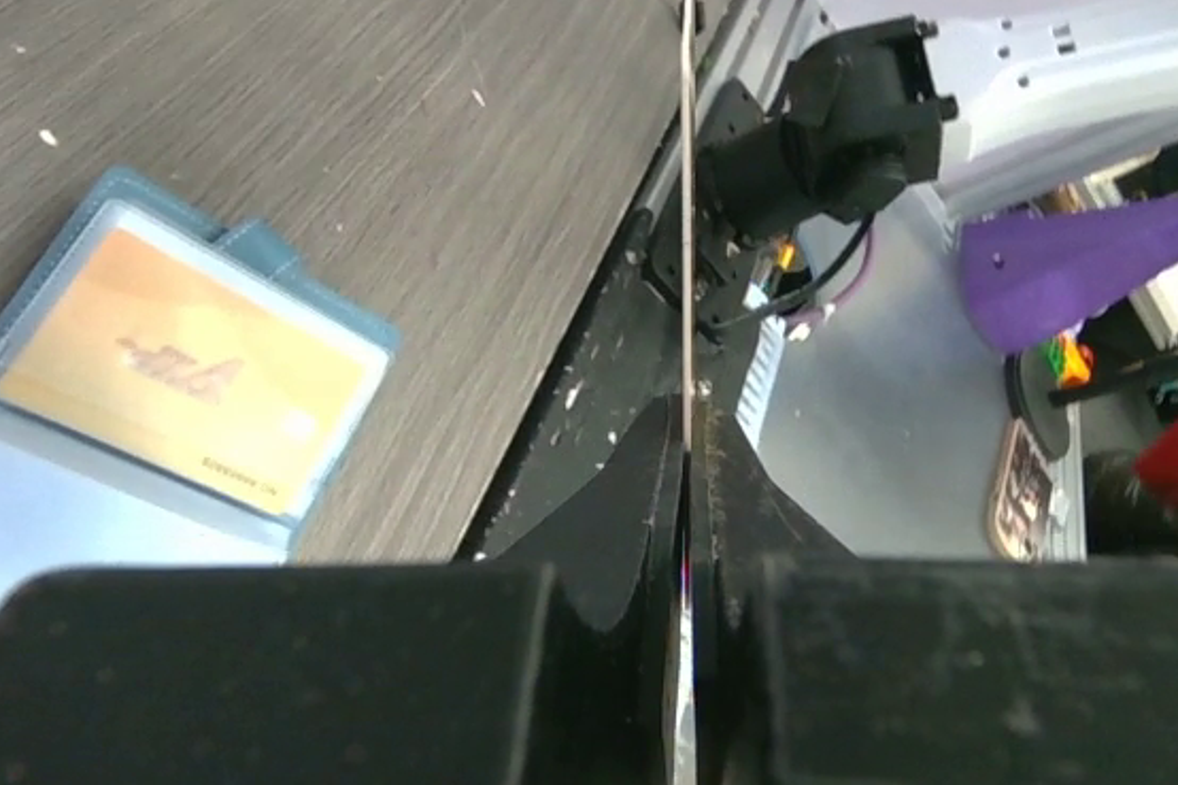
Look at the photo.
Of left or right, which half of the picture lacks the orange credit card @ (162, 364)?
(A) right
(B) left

(A)

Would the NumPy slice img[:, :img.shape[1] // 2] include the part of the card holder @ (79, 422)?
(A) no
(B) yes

(B)

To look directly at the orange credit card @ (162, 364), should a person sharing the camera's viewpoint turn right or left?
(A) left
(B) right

(A)

